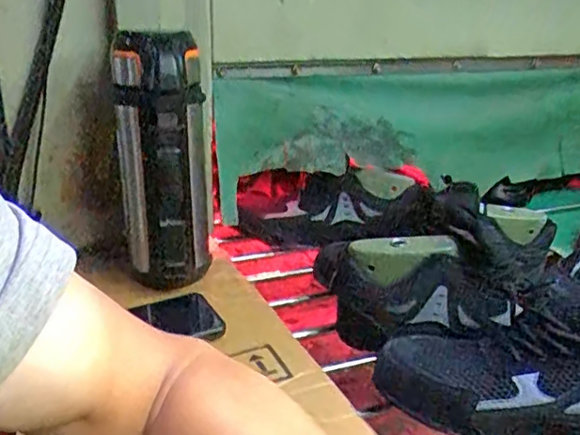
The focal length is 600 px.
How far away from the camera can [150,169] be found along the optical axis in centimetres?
61.6

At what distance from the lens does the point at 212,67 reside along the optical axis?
75.3 cm

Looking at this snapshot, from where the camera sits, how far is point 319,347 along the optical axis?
673 millimetres

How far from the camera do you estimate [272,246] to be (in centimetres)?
86.8

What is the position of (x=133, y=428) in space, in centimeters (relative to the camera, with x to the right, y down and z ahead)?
(-7.5, 10.2, 28.9)

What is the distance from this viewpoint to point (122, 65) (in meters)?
0.603

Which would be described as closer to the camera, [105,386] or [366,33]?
[105,386]

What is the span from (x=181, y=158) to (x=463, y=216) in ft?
0.965

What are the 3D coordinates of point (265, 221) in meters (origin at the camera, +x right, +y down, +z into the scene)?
(-0.036, 0.005, 0.875)

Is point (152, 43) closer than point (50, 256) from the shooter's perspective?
No

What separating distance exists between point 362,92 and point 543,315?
18.55 inches

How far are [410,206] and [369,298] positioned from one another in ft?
0.632

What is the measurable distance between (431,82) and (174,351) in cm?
67.3

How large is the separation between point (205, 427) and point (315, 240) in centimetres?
57.4

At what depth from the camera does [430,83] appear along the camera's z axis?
2.883ft

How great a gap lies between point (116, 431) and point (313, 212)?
603mm

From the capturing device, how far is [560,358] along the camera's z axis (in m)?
0.473

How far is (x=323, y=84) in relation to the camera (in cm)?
87.0

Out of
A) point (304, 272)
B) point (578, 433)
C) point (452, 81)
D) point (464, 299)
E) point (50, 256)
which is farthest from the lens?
point (452, 81)

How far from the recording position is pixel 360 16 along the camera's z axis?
2.087 ft

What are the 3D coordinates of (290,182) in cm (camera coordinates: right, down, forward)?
(0.0, -5.1, 88.3)

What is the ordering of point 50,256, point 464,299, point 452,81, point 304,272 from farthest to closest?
1. point 452,81
2. point 304,272
3. point 464,299
4. point 50,256

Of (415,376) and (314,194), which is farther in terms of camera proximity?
(314,194)
